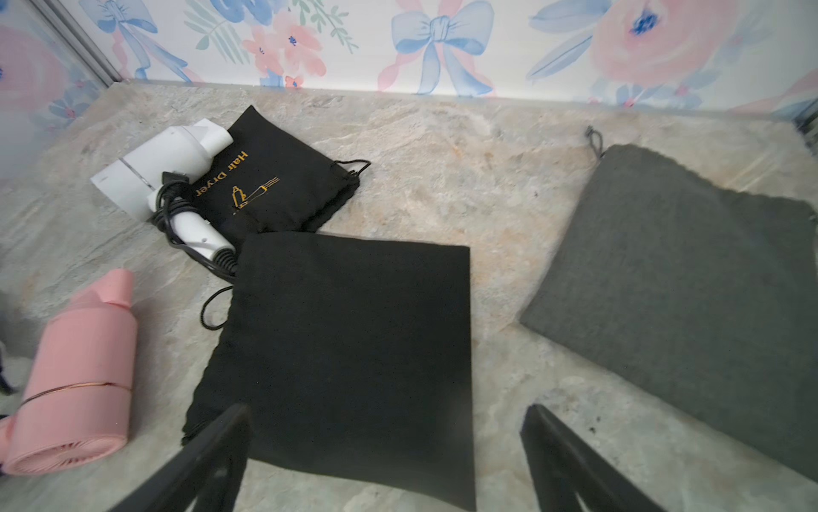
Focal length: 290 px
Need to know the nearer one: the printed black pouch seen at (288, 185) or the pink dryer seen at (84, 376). The pink dryer
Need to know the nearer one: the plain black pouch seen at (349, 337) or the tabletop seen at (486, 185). The plain black pouch
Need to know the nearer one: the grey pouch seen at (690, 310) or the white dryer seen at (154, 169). The grey pouch
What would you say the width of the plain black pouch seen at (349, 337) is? About 25.6 cm
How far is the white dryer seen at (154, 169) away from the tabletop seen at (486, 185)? About 44.1 cm
